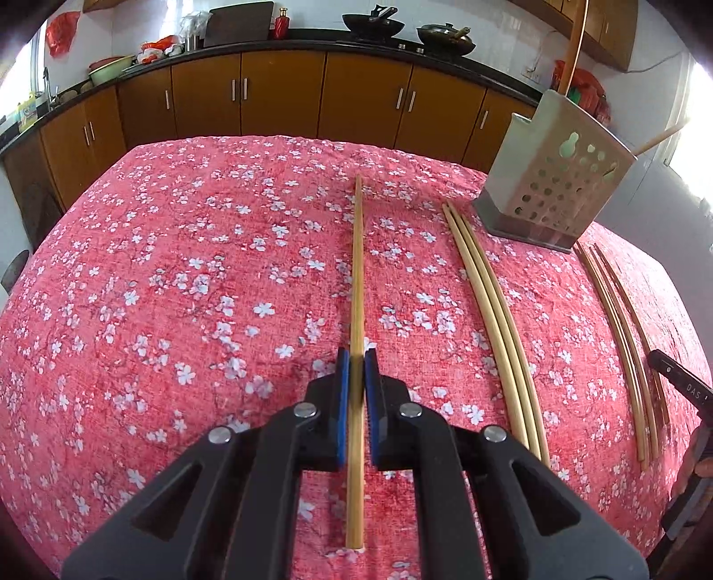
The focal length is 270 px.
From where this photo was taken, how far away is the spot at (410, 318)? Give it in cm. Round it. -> Approximately 16 cm
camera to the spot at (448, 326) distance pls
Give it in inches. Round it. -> Approximately 6 in
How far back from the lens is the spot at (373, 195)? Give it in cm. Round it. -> Approximately 23 cm
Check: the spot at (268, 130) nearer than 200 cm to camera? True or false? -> True
